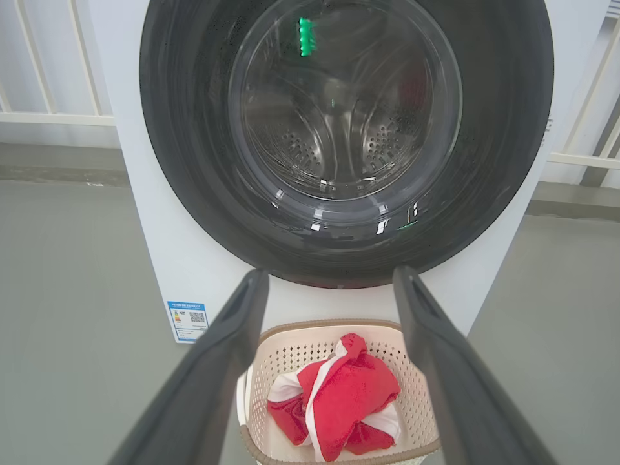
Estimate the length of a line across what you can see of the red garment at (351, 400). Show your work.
True size ≈ 18.7 cm
Edge pixels: (290, 439), (393, 375)
Size in the image = √((393 - 290)² + (439 - 375)²) = 121 px
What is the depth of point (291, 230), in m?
0.471
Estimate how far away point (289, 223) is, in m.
0.472
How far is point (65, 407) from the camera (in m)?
0.524
